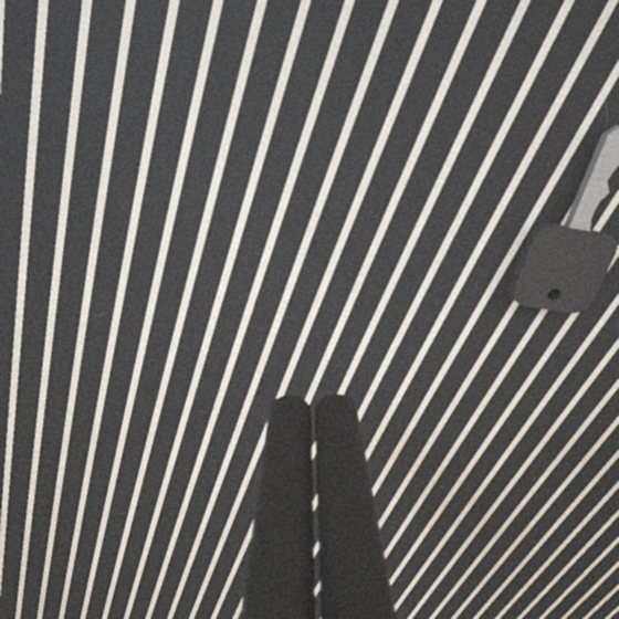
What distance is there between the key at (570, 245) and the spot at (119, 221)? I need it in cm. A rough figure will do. 14 cm
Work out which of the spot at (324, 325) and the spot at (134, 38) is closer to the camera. The spot at (134, 38)
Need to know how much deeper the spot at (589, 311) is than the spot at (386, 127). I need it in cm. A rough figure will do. 2 cm
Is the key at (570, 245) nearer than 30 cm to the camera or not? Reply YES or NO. YES
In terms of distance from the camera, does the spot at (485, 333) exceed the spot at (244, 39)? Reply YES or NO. YES
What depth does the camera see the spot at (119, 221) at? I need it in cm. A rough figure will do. 12 cm
